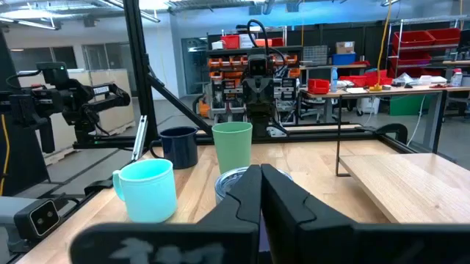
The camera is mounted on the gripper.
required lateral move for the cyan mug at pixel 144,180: left
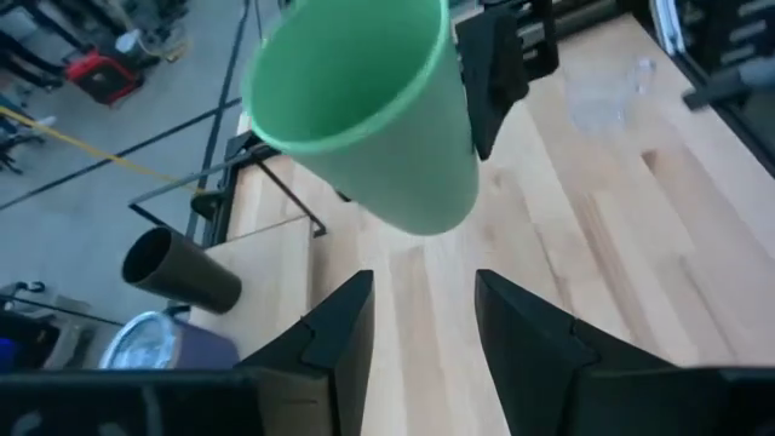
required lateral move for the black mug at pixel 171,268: left
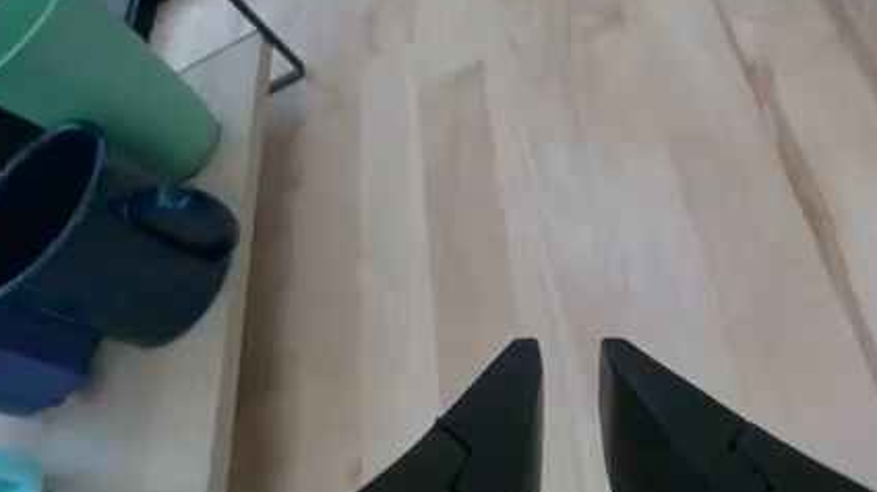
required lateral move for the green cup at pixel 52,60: left
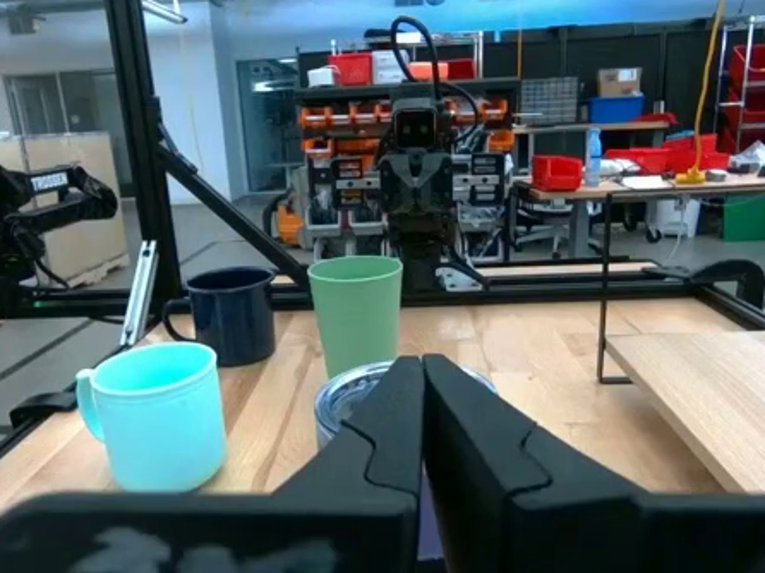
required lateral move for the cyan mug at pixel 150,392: left
